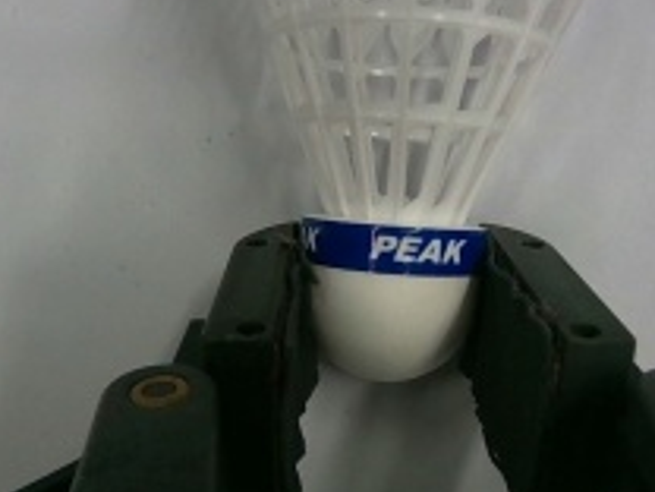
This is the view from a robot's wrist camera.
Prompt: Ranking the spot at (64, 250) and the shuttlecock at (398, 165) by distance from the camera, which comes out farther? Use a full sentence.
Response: Of the spot at (64, 250) and the shuttlecock at (398, 165), the one with the larger depth is the spot at (64, 250).

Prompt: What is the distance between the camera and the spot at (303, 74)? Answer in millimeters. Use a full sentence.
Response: From the viewpoint of this photo, the spot at (303, 74) is 79 mm away.

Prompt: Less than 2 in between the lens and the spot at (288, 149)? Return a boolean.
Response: False

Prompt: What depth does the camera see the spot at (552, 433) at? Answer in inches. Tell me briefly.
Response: The spot at (552, 433) is at a depth of 2.8 in.

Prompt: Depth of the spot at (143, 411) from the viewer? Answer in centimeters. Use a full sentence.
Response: Measured from the camera, the spot at (143, 411) is 6.4 cm away.

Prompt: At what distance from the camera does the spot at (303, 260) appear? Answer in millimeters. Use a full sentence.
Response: In this image, the depth of the spot at (303, 260) is roughly 89 mm.

